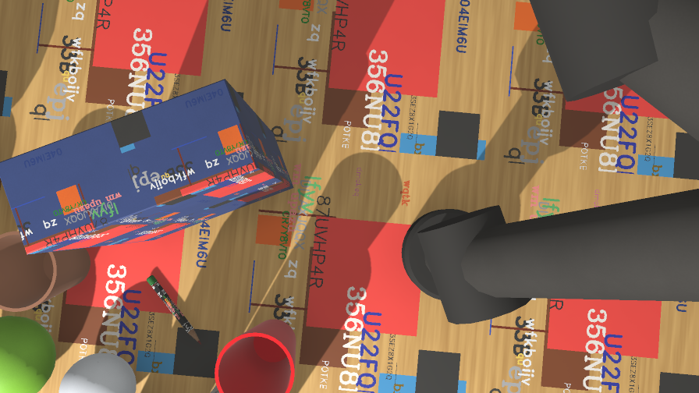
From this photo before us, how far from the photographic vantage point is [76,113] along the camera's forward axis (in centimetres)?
54.3

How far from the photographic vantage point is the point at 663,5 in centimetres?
20.3

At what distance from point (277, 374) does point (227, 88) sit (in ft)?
0.941

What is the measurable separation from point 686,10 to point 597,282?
139 mm

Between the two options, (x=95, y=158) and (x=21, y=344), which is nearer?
(x=95, y=158)

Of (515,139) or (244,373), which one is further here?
(515,139)

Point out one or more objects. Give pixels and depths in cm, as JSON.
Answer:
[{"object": "box", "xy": [145, 173], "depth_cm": 32.6}, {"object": "cup", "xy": [258, 360], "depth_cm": 52.0}, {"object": "pencil", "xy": [172, 307], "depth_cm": 52.7}]

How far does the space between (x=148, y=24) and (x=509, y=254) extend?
43.7cm

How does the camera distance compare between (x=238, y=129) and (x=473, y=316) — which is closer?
(x=238, y=129)

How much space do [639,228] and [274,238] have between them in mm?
362

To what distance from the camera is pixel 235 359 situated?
1.540 feet

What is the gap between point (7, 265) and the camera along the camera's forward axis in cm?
48.6

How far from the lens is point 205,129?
0.327m

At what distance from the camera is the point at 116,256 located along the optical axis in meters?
0.537

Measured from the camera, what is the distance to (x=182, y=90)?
544mm

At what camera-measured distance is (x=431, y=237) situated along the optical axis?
39.4 centimetres

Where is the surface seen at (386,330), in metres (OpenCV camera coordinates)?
(0.038, 0.137, 0.534)

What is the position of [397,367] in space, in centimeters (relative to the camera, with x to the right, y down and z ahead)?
(4.9, 17.5, 53.3)
